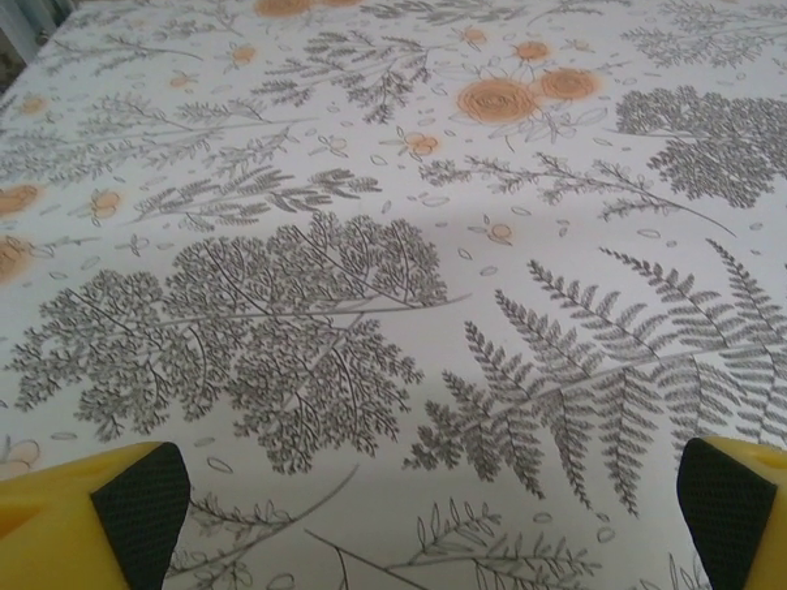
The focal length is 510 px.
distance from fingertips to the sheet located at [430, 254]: 0.116 m
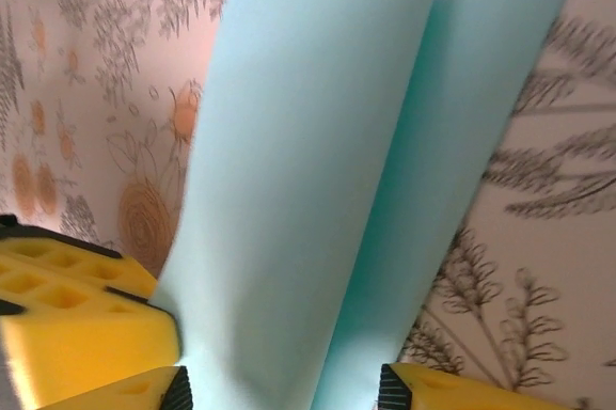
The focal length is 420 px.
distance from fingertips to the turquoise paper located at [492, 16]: 0.083 m
